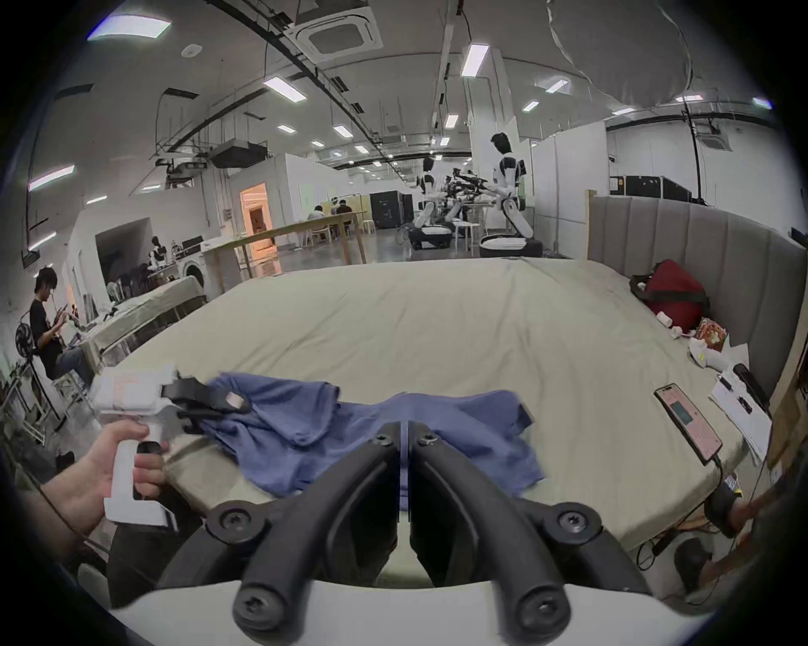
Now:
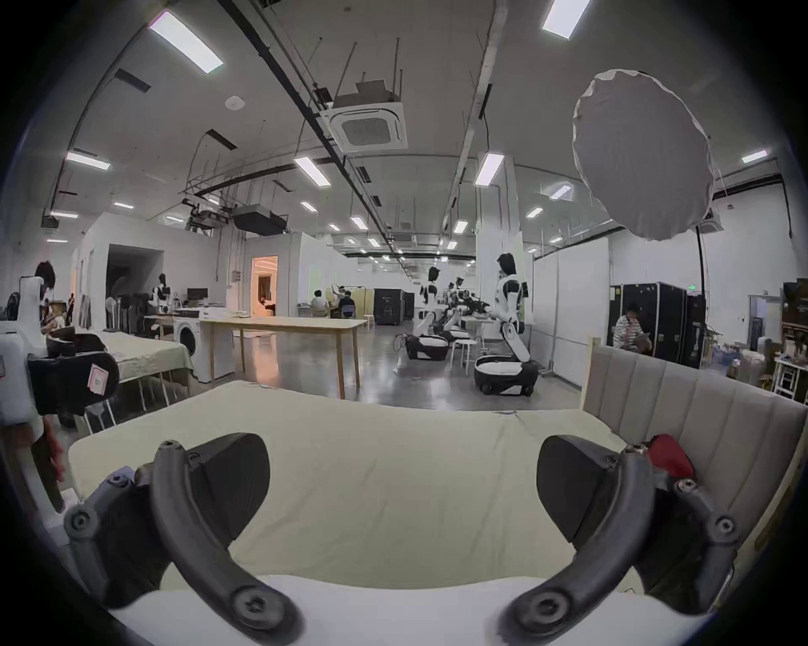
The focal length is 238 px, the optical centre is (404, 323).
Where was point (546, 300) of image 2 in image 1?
[547, 184]
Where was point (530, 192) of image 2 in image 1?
[522, 84]
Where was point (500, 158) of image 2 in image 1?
[485, 48]
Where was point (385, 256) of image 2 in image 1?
[376, 162]
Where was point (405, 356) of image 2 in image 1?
[409, 247]
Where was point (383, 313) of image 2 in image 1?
[382, 218]
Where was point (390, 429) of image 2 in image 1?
[401, 271]
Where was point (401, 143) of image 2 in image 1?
[376, 43]
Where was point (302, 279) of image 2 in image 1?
[294, 200]
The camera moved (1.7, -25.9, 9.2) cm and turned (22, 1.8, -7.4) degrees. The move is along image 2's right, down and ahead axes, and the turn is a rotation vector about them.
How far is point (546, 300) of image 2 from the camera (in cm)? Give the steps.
Same point in image 1: (547, 184)
Lens distortion: too large to triangulate
Depth by eye ≈ 322.5 cm
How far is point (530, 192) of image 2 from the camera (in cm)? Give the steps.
Same point in image 1: (522, 84)
Lens distortion: too large to triangulate
Depth by eye ≈ 616.0 cm
